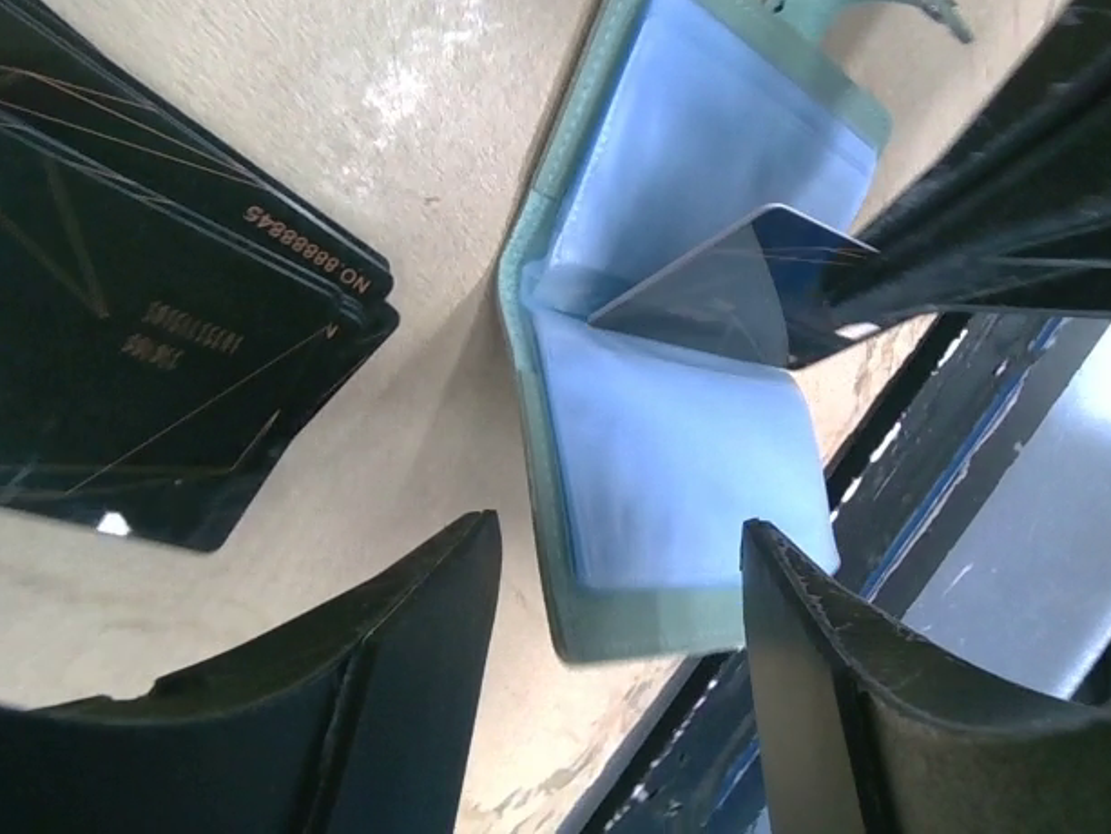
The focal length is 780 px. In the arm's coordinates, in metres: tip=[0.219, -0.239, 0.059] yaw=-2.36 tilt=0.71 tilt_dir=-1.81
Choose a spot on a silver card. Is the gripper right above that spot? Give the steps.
Silver card: pixel (720, 274)
Where the gripper would land: (598, 514)
Offset right in the image ≈ 0.038 m
Offset up in the image ≈ 0.038 m
Image right, in the arm's axes = (cos(yaw), sin(yaw)) = (cos(-2.36), sin(-2.36)) = (-0.710, -0.704)
Image up, in the arm's axes = (-sin(yaw), cos(yaw)) = (0.704, -0.710)
Move = offset right × image right + offset up × image up = 0.038 × (-0.710, -0.704) + 0.038 × (0.704, -0.710) = (0.000, -0.054) m
Goal = tip + move = (0.219, -0.239) + (0.000, -0.054) = (0.219, -0.293) m
Length of the move = √(0.000² + (-0.054)²) = 0.054 m
Lined up (within 0.02 m)? 0.054 ≥ 0.02, so no
